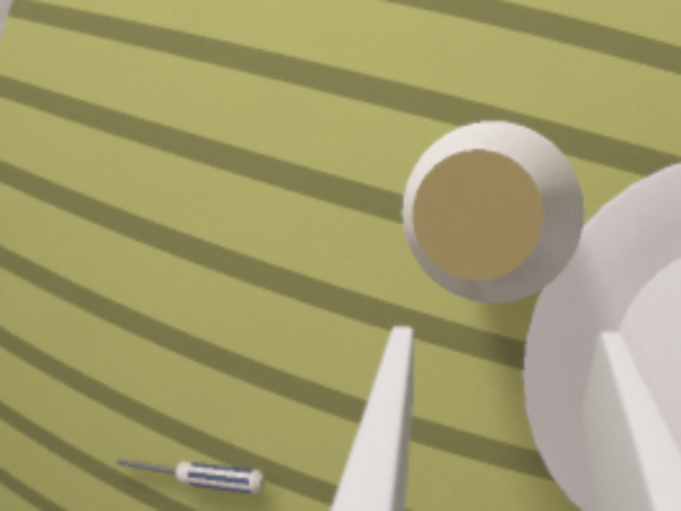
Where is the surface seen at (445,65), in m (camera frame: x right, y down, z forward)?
(0.052, -0.096, 0.315)

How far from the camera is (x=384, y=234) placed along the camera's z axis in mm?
331

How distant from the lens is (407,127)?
1.059 ft

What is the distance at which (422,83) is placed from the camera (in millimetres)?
319

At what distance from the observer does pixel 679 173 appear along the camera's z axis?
266 millimetres

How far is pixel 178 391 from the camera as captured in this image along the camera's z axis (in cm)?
37.5

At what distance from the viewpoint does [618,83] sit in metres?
0.289

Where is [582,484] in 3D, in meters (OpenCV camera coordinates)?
(0.115, 0.117, 0.292)

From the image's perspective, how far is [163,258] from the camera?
37.1cm

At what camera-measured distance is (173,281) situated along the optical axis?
1.213 feet
